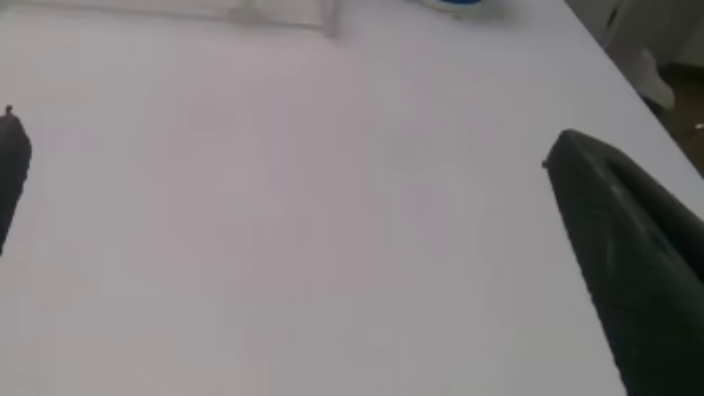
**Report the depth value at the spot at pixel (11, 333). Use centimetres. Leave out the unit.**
25.2

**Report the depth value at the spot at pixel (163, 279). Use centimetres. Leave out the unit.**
28.8

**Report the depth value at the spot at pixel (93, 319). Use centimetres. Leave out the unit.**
26.6

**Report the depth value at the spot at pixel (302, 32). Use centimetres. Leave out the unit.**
47.3

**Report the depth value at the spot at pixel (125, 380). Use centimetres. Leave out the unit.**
24.9

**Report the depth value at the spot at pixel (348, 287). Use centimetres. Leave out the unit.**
30.8

